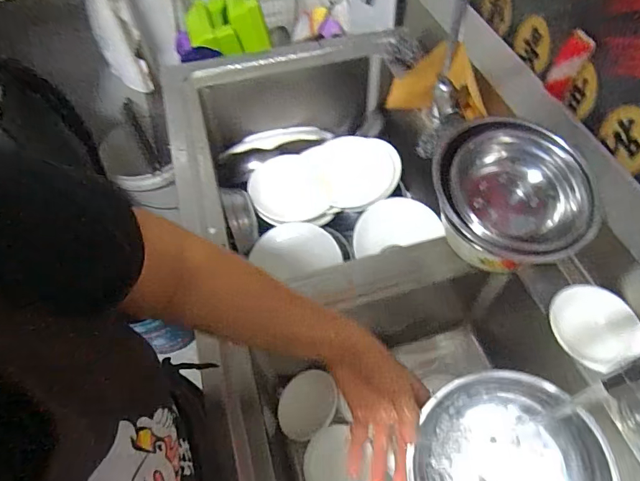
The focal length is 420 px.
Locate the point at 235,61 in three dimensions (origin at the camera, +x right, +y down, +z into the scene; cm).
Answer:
(-17.8, -37.8, 91.3)

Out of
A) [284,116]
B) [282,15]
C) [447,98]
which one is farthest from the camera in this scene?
[282,15]

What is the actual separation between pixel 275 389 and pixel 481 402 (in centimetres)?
41.4

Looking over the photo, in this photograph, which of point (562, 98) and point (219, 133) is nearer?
point (562, 98)

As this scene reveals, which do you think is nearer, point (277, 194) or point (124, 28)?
point (277, 194)

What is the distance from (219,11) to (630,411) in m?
1.113

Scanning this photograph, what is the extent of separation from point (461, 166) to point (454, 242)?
0.108m

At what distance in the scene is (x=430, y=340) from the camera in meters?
0.796

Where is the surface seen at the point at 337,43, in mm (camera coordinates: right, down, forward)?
(41, -445, 962)

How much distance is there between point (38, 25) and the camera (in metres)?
1.236

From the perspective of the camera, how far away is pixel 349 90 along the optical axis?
980 millimetres

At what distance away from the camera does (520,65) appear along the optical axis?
2.460ft

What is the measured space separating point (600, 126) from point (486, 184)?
0.177m

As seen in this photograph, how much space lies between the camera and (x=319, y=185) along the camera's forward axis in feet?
2.996

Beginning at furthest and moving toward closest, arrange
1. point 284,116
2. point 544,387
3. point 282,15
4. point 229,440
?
1. point 282,15
2. point 284,116
3. point 229,440
4. point 544,387

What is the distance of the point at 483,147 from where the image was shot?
58.7 cm

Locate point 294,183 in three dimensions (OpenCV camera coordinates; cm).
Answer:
(-5.3, -12.1, 91.1)

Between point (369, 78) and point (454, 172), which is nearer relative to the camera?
point (454, 172)

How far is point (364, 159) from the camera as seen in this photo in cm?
89.5

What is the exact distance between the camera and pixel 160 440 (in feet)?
0.958

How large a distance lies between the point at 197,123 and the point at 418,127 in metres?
0.422

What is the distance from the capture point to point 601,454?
1.216ft

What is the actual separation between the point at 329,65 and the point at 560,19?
1.508 feet
